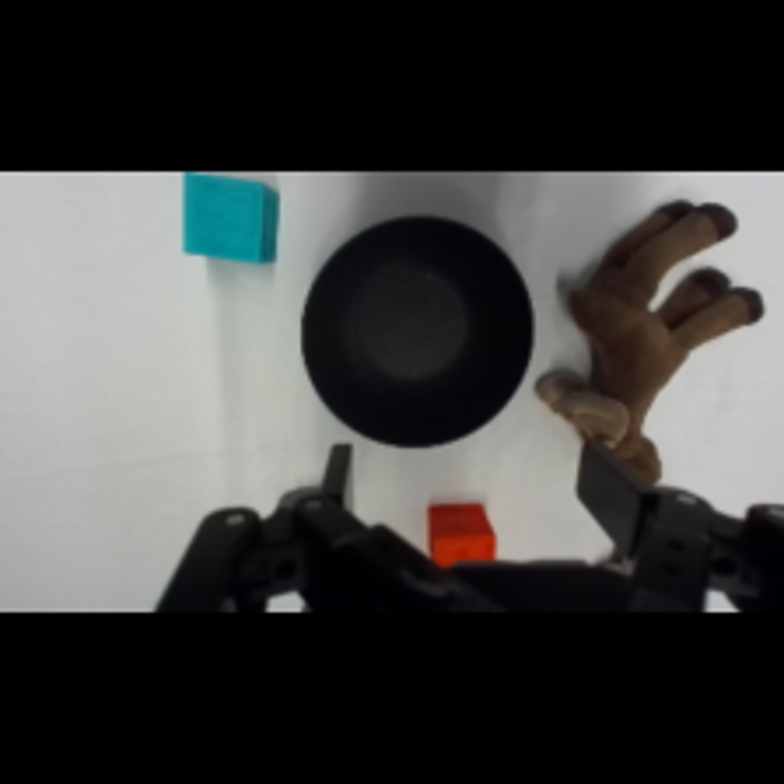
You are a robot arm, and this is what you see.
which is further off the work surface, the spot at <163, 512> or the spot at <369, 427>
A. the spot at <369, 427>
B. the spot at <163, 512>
A. the spot at <369, 427>
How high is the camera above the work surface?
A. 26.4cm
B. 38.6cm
B. 38.6cm
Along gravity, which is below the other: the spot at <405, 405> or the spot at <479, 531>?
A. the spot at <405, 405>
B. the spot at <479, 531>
A. the spot at <405, 405>
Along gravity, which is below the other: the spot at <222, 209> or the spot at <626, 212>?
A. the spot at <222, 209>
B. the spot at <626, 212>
B. the spot at <626, 212>
